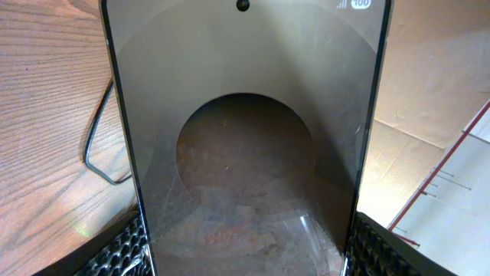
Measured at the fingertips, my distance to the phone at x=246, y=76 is 5.6 centimeters.
